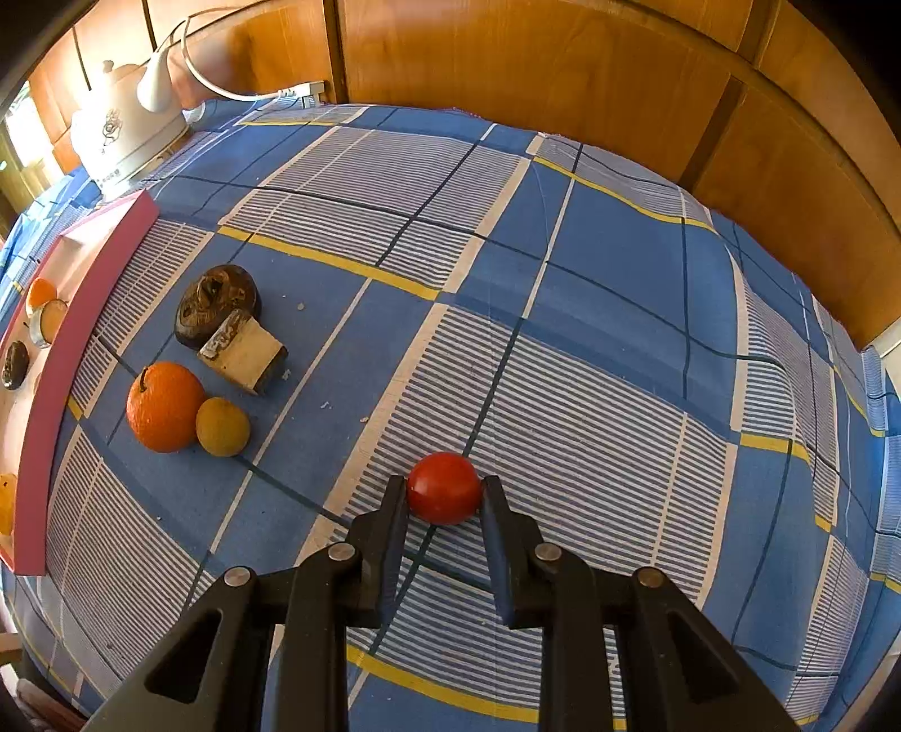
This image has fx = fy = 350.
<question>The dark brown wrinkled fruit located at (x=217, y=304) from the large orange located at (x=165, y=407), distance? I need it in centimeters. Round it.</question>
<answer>6</answer>
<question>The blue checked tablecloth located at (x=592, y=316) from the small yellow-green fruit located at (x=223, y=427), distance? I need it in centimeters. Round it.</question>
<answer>17</answer>
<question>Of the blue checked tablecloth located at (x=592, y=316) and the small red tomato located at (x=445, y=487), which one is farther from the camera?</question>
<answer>blue checked tablecloth</answer>
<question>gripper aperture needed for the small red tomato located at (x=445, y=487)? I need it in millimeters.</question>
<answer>26</answer>
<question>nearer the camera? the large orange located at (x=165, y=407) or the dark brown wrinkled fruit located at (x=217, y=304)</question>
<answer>large orange</answer>
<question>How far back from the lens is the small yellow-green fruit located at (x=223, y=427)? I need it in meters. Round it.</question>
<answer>0.11</answer>
